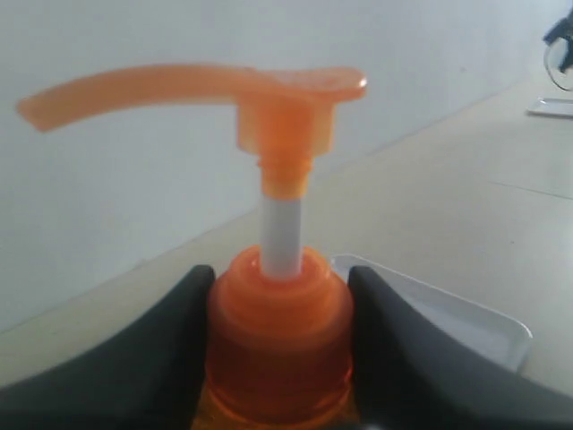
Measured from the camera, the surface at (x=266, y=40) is 69.2 cm away.
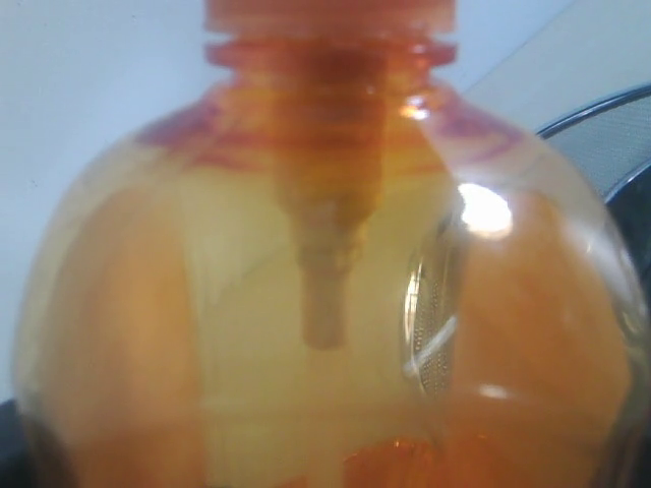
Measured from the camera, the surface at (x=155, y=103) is 39.3 cm away.
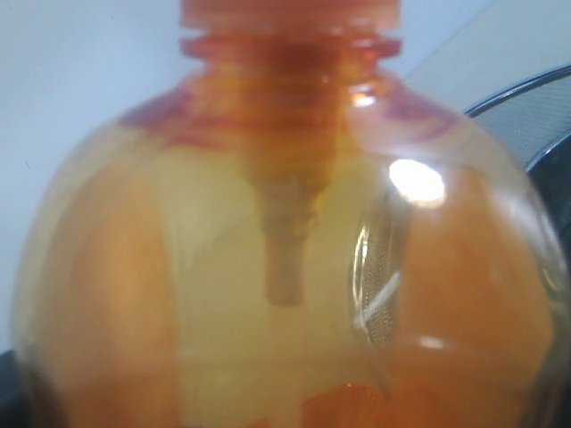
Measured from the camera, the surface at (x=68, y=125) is 38.7 cm away.
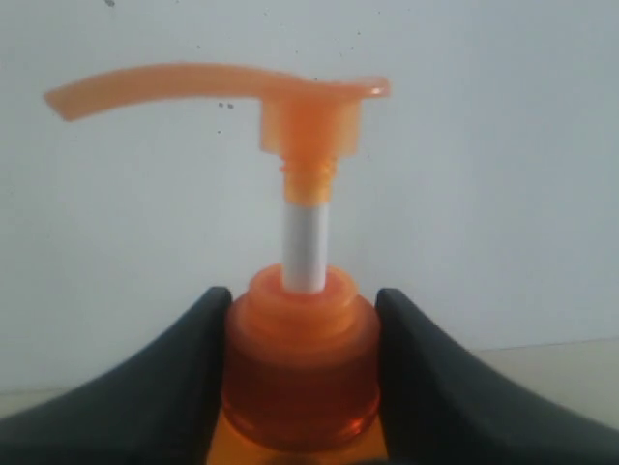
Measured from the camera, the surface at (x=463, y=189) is 54.4 cm away.
